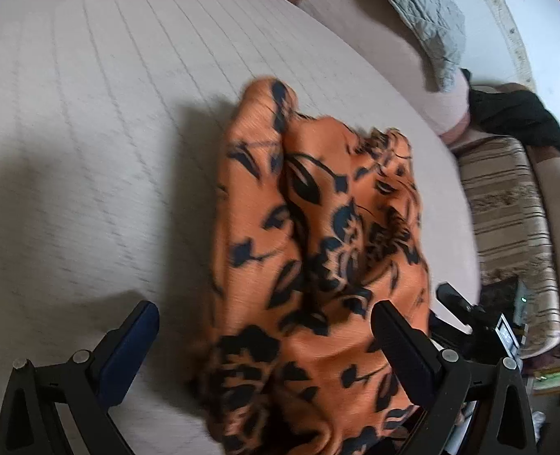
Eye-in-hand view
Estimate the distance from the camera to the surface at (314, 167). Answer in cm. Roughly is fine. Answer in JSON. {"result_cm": 13}
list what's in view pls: There's a patterned piece of fabric, two gripper fingers, a pale stitched surface, a grey cloth at the top, and a striped fabric item and some dark items on the right.
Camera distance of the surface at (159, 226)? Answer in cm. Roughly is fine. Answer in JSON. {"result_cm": 12}
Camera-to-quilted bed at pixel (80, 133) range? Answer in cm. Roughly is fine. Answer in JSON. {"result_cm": 10}
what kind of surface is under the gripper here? It's a pale, stitched surface that looks like a mattress or quilted bed.
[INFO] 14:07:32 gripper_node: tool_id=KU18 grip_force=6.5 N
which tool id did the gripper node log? The logged tool id is KU18.
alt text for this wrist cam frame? A crumpled orange cloth with a dark floral print lies between two dark gripper fingers.
